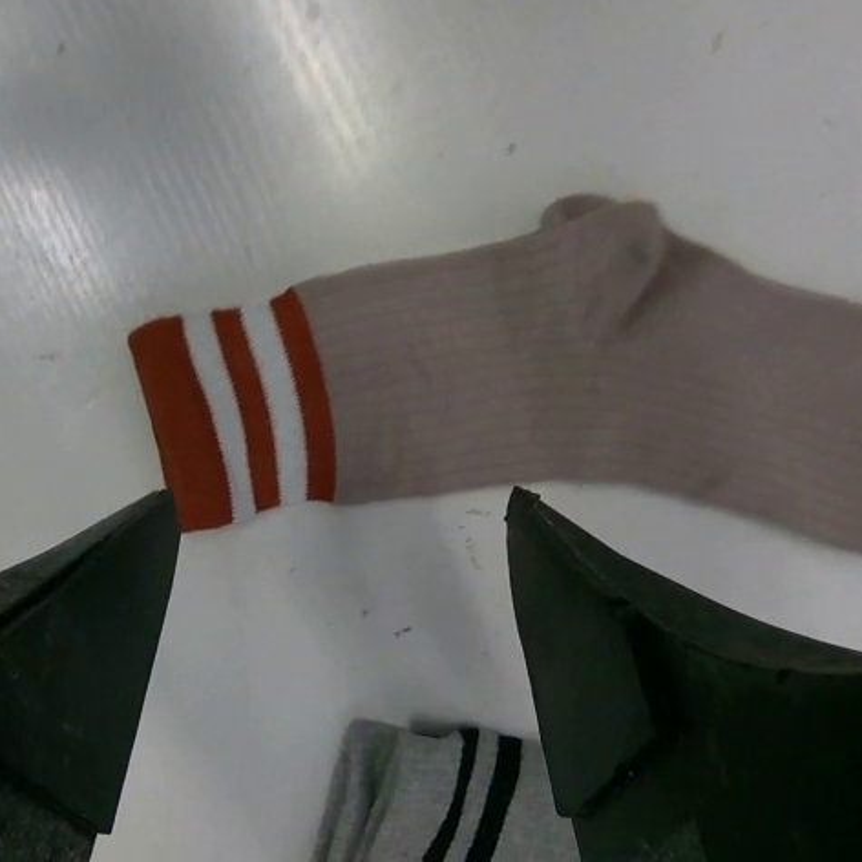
1. If this photo were printed and then turned round through a full circle, which side would the taupe sock near (590, 349) be on, left or right?
A. right B. left
A. right
2. Which way do you tap the red-striped cuff, left or right in this view, to close the gap between it and the taupe sock near (590, 349)?
A. left B. right
B. right
3. In a selfie-style mirrored version of this photo, is the red-striped cuff on the right side?
A. no B. yes
B. yes
